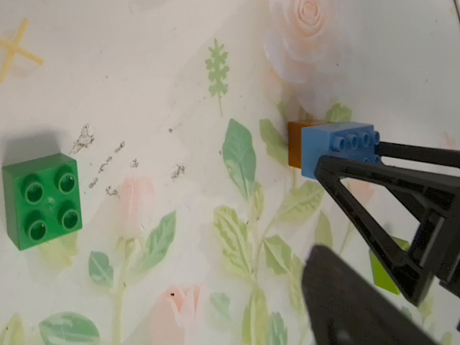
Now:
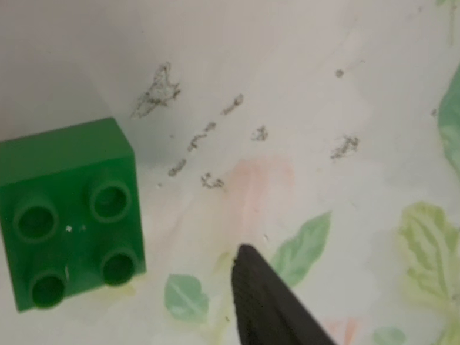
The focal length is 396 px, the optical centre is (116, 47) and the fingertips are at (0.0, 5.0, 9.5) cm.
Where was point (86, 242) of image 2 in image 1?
[55, 208]
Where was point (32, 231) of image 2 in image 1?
[32, 197]
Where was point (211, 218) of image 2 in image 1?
[112, 214]
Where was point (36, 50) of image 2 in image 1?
[25, 116]
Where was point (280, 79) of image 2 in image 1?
[142, 133]
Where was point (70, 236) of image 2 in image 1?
[48, 204]
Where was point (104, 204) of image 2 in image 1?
[65, 184]
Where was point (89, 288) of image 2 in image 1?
[55, 235]
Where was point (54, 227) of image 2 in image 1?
[42, 196]
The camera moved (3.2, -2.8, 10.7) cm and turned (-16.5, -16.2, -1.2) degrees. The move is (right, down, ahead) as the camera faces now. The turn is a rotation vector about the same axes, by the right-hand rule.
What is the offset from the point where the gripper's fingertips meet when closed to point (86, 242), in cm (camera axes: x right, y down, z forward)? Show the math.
Same point in image 1: (55, 208)
Lens distortion: small
With the camera's turn undone = (55, 208) rotated by (16.5, 16.2, 1.2) degrees = (167, 85)
Shift in y = 85 - 242 = -157 px
Pixels from centre = 85 - 47 = 38 px
Depth = (focal length * move down - pixels from centre * move ahead) / shift = (396 * (-2.8) - 38 * 10.7) / (-157) = (-1108.8 - 406.6) / (-157) = -1515.4 / (-157) = 9.7 cm
Right of the camera: about -0.7 cm
Down from the camera: about 4.5 cm
From the fingertips = (right, down, depth) - fingertips = (-0.7, 4.5, 9.7) - (0.0, 5.0, 9.5) = (-0.7, -0.5, 0.2) cm
Is that point where the fingertips would close? yes
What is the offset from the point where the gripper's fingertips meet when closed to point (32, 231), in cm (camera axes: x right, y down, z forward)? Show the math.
Same point in image 1: (32, 197)
Lens distortion: small
With the camera's turn undone = (32, 197) rotated by (16.5, 16.2, 1.2) degrees = (146, 74)
Shift in y = 74 - 231 = -157 px
Pixels from centre = 74 - 47 = 27 px
Depth = (focal length * move down - pixels from centre * move ahead) / shift = (396 * (-2.8) - 27 * 10.7) / (-157) = (-1108.8 - 288.9) / (-157) = -1397.7 / (-157) = 8.9 cm
Right of the camera: about -1.9 cm
Down from the camera: about 3.9 cm
From the fingertips = (right, down, depth) - fingertips = (-1.9, 3.9, 8.9) - (0.0, 5.0, 9.5) = (-1.9, -1.1, -0.6) cm
Is that point where the fingertips would close? maybe
